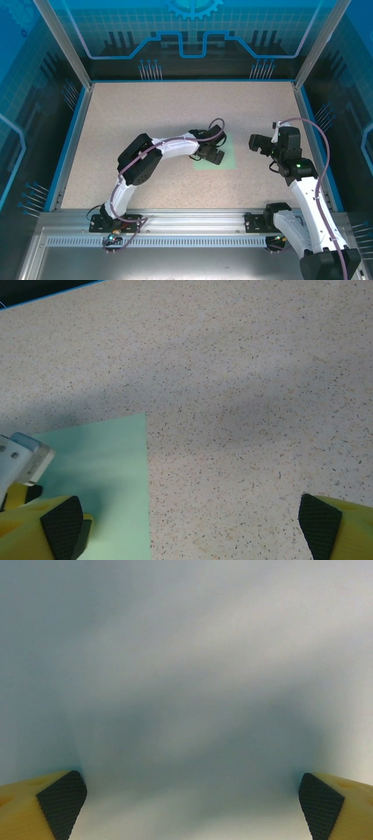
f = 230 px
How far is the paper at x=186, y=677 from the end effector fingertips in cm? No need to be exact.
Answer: 4
